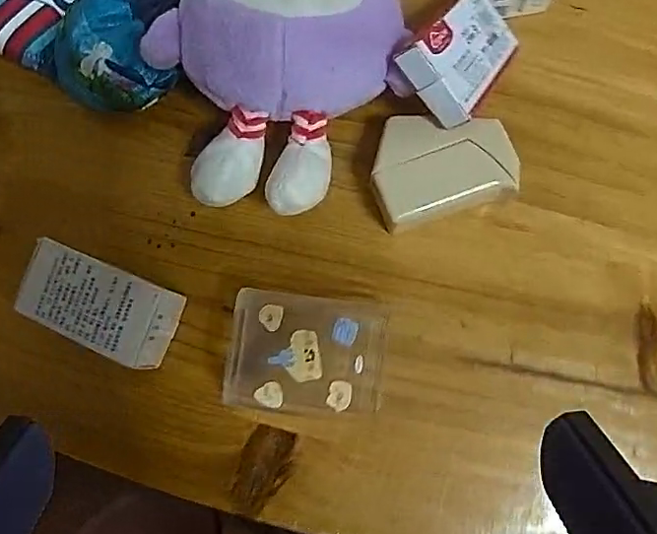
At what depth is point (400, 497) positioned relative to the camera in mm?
250

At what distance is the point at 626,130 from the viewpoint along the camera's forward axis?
0.881ft

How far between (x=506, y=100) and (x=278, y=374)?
0.17 m

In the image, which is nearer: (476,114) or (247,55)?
(247,55)

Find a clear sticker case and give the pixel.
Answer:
[306,352]

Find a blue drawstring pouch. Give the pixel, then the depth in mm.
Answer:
[114,44], 243 mm

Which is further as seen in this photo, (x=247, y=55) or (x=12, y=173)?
(x=12, y=173)

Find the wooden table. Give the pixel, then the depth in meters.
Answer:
(587,261), 0.260 meters

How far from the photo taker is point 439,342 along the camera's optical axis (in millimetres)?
258

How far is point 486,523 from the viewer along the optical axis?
0.25m

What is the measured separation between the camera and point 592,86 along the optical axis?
10.71 inches

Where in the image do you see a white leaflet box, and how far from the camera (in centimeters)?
(99, 305), 26.2 centimeters

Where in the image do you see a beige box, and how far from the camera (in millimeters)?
(444, 163), 250 millimeters

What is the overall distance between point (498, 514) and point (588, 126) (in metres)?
0.19

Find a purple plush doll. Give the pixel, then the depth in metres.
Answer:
[282,34], 0.214 metres

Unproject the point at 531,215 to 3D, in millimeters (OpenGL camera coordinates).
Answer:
(93, 23, -264)

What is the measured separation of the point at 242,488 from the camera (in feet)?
0.83

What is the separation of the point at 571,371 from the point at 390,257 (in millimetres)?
98

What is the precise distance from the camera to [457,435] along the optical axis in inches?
9.94

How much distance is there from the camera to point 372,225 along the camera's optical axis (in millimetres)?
266

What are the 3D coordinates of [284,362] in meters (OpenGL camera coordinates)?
(-0.019, -0.041, -0.256)

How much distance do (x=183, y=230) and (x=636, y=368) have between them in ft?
0.72
